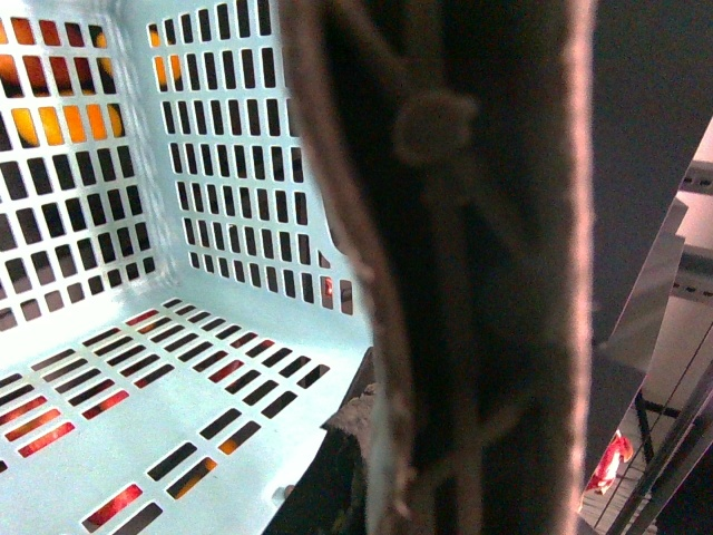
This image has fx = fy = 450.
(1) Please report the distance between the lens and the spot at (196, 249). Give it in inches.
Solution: About 11.6 inches.
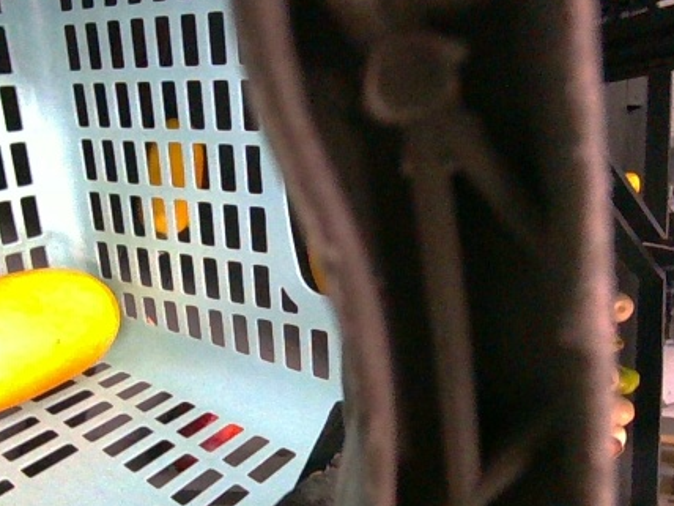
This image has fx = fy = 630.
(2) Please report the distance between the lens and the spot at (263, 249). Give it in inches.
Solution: About 11.5 inches.
